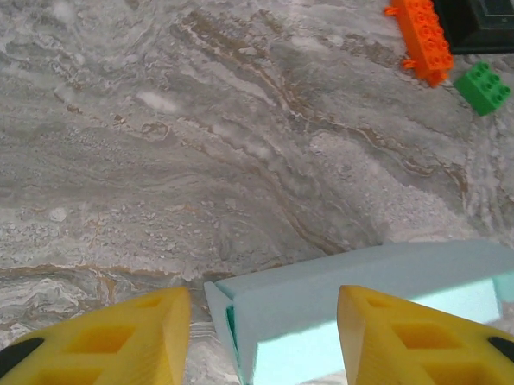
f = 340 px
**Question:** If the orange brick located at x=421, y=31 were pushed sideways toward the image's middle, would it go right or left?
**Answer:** Left

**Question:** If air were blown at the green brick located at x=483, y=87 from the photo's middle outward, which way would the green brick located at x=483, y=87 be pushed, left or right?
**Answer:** Right

